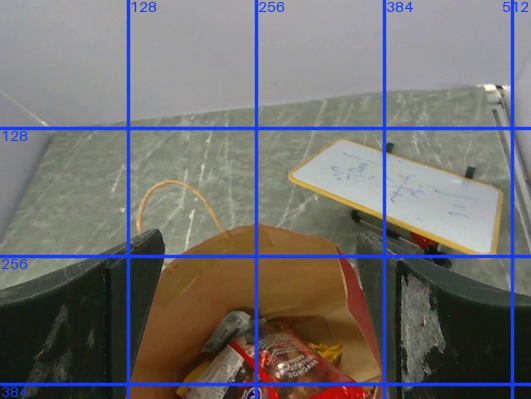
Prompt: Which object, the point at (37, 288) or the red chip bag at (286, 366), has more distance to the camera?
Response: the red chip bag at (286, 366)

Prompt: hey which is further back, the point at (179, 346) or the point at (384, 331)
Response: the point at (179, 346)

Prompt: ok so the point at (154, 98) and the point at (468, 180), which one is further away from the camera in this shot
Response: the point at (154, 98)

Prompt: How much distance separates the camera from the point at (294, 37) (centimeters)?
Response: 62.2 cm

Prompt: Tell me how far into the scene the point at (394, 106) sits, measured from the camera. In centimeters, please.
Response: 69.8 cm

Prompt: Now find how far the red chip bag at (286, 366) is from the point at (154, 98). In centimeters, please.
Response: 69.3 cm

